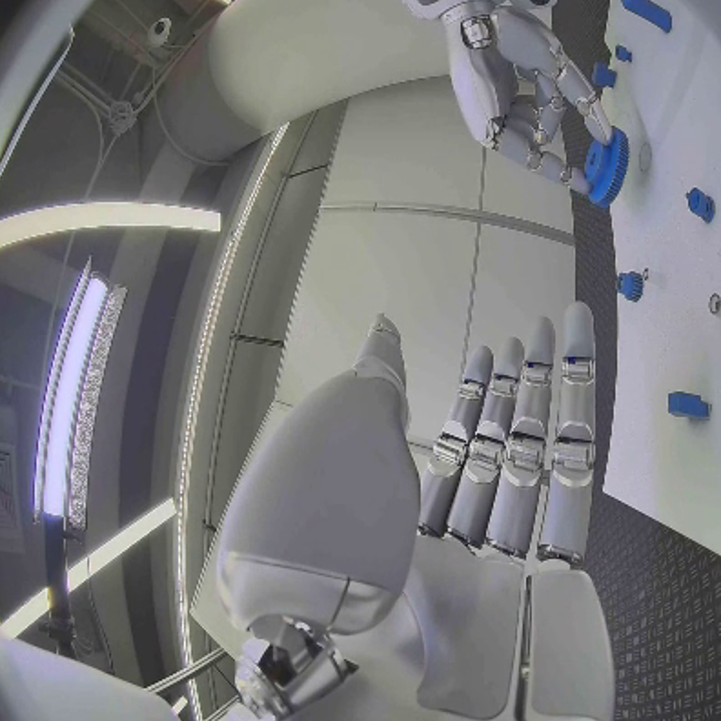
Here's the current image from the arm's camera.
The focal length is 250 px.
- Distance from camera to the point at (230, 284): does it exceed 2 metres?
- nope
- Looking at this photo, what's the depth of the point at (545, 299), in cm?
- Looks like 74.6 centimetres.
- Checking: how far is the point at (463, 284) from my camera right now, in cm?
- The depth is 88.0 centimetres.
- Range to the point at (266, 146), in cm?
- The point at (266, 146) sits about 140.1 centimetres away.
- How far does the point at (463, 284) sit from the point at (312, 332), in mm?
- My estimate is 674 millimetres.
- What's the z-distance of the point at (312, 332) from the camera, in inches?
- Looks like 44.6 inches.
